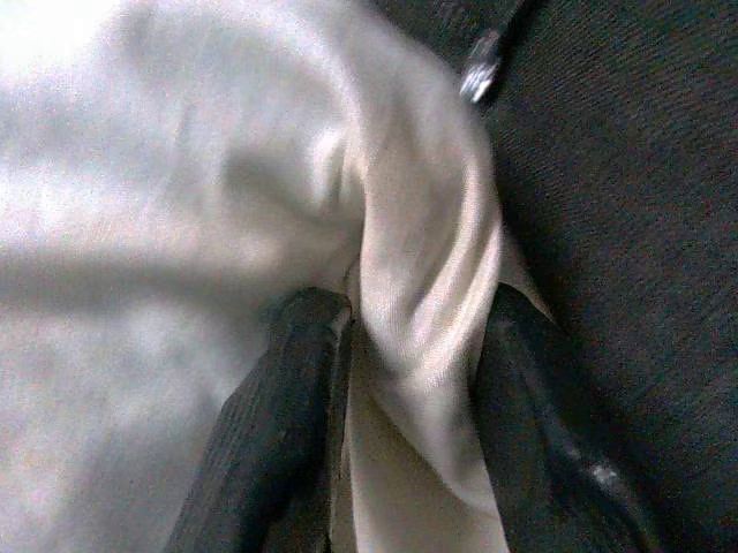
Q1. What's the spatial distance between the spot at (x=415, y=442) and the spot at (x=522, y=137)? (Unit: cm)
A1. 6.7

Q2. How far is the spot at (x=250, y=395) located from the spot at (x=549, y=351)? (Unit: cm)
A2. 4.3

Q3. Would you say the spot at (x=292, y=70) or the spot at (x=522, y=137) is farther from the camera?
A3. spot at (x=522, y=137)

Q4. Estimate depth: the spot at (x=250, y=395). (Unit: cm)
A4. 6.4

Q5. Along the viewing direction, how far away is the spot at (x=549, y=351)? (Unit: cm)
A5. 7.0

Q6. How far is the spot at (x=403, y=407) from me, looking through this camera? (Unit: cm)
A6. 8.8

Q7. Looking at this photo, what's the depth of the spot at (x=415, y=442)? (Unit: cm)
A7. 9.0

